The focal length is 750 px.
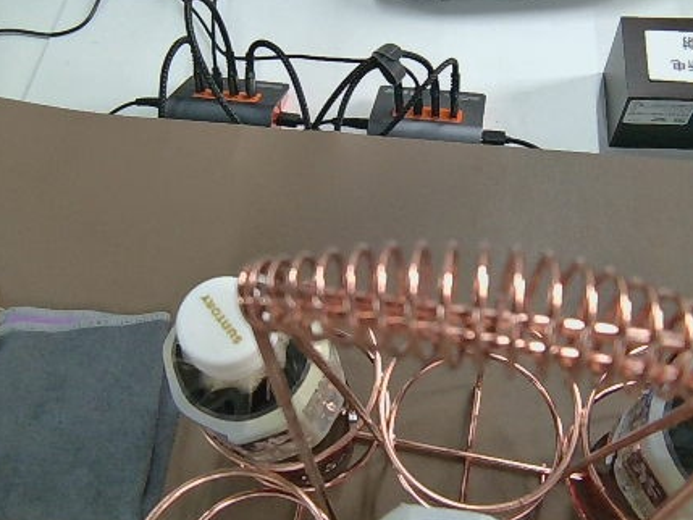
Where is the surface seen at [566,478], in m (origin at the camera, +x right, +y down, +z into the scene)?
(0.109, 0.109, 0.369)

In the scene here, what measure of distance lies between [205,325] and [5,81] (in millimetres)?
572

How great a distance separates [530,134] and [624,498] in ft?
1.262

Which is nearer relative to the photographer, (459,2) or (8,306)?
(8,306)

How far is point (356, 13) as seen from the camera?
2.310ft

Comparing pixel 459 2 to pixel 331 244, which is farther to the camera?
pixel 459 2

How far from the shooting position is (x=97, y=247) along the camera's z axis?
0.502 meters

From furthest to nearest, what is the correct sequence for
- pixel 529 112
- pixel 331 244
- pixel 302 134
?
pixel 529 112 > pixel 302 134 > pixel 331 244

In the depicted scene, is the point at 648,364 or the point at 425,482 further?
the point at 425,482

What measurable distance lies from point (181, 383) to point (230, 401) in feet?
0.061

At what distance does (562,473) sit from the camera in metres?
0.352

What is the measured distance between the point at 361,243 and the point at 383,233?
0.053 feet

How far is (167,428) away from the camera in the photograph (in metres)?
0.439

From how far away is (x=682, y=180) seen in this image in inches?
18.89

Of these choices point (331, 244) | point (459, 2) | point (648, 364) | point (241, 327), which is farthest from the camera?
point (459, 2)

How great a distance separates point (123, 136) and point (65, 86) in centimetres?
20.5

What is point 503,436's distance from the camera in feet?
1.387

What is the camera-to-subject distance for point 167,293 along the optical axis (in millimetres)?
482

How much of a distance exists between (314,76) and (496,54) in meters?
0.166

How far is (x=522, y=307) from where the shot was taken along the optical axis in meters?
0.136

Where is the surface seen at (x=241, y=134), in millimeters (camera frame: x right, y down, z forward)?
(-74, -88, 529)

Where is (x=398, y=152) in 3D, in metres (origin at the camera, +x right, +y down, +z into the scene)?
(0.036, -0.074, 0.510)

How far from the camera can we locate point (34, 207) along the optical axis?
0.519 m
